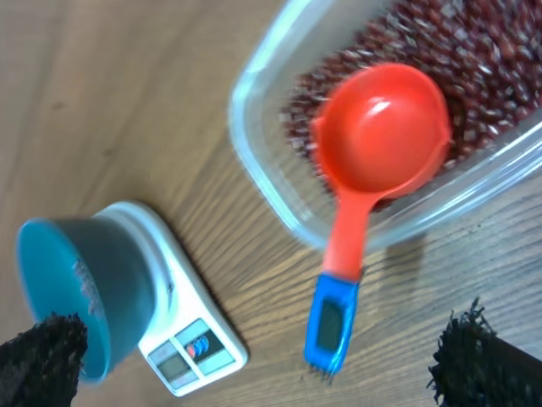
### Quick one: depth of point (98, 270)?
Estimated at 0.304 m.

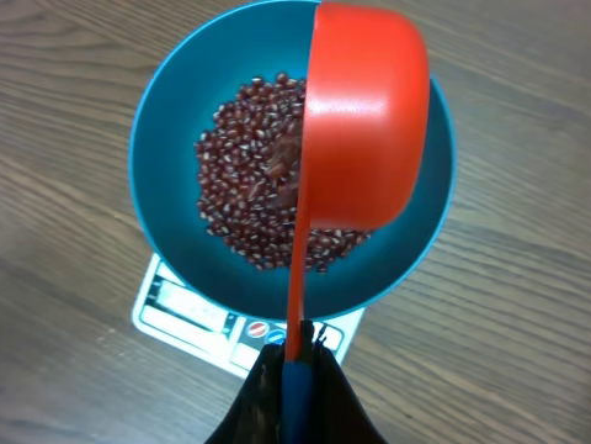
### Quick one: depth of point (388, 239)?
Estimated at 0.242 m.

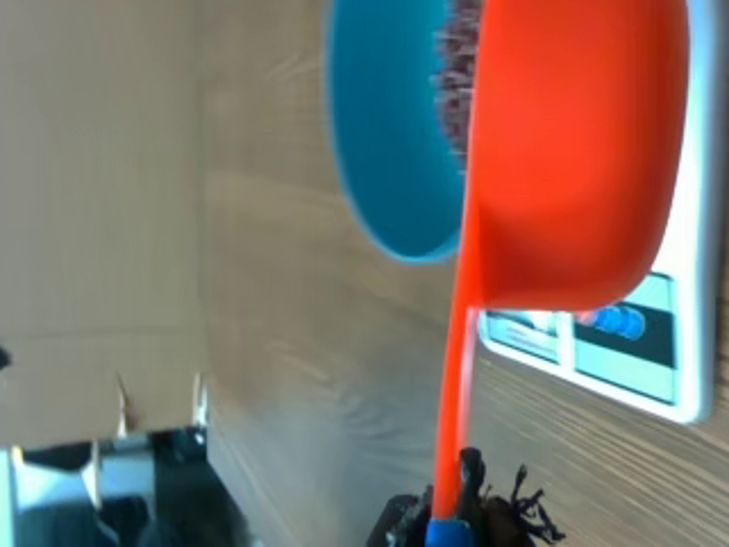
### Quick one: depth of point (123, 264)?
Estimated at 1.051 m.

